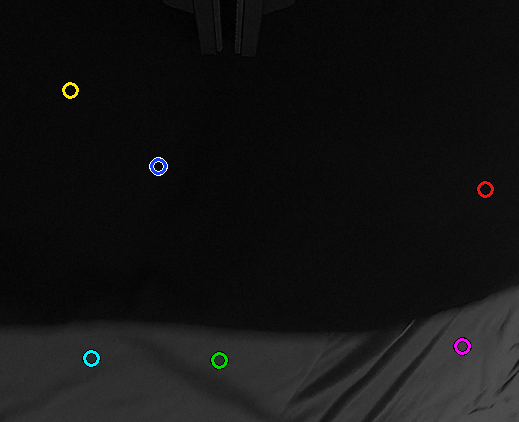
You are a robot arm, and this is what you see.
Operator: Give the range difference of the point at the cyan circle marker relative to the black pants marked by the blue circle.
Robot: About 5.8 cm
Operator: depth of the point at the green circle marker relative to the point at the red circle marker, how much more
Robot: About 3.5 cm
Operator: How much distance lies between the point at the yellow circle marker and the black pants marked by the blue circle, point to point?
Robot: About 3.9 cm
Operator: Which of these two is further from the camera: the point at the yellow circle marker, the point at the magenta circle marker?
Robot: The point at the magenta circle marker
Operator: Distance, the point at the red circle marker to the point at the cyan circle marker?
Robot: About 22.0 cm
